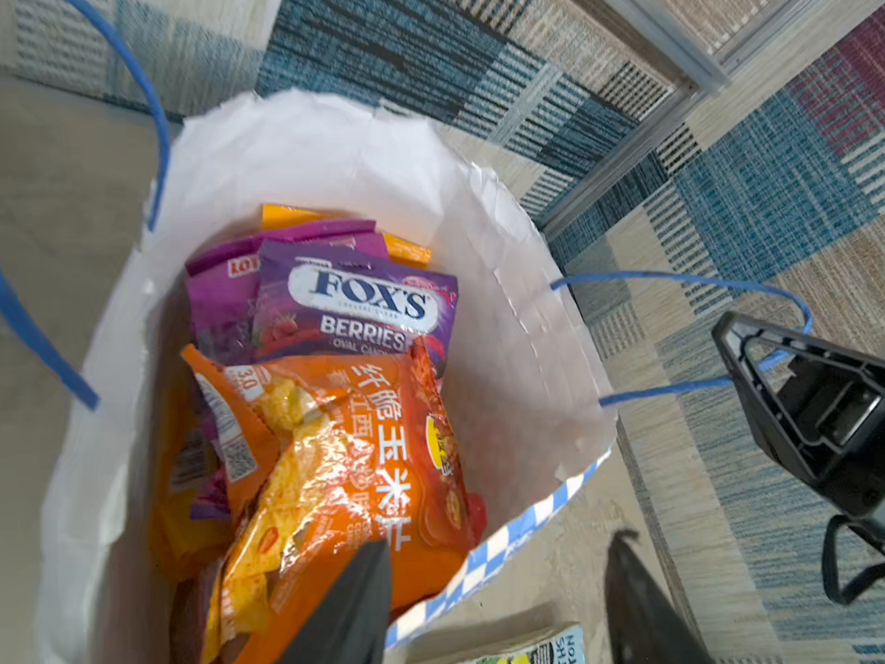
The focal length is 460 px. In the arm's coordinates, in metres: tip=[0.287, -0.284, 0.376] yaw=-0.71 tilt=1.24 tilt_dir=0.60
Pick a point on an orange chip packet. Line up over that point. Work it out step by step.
Orange chip packet: at (346, 468)
Going straight down, the gripper lands at: (284, 633)
Error right in the picture ≈ 0.008 m
Error up in the picture ≈ 0.057 m
Picture right, in the arm's axes = (cos(yaw), sin(yaw)) = (cos(-0.71), sin(-0.71)) = (0.758, -0.652)
Picture up, in the arm's axes = (-sin(yaw), cos(yaw)) = (0.652, 0.758)
Move = error right × picture right + error up × picture up = 0.008 × (0.758, -0.652) + 0.057 × (0.652, 0.758) = (0.043, 0.038) m
New position = tip + move = (0.287, -0.284) + (0.043, 0.038) = (0.330, -0.246) m
Length of the move = √(0.043² + 0.038²) = 0.057 m
Lined up before the move (within 0.02 m)? 0.057 ≥ 0.02, so no
